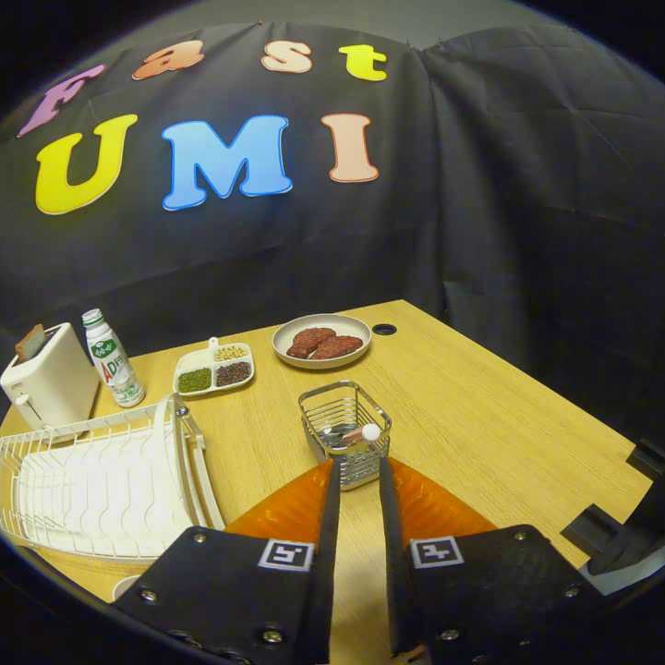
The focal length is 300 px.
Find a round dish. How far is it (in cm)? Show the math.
Location: (347, 326)
Opposite edges: (272, 341), (370, 341)
Size in the image = 370 − 272 = 98 px
Physical size ≈ 19.7 cm
Distance from the camera = focal length × physical size ÷ size in the image = 300 × 19.7 ÷ 98 = 60.3 cm
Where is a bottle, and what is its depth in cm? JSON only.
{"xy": [114, 368], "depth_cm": 35.9}
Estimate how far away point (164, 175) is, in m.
0.523
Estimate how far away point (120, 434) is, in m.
0.326
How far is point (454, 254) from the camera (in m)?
0.959
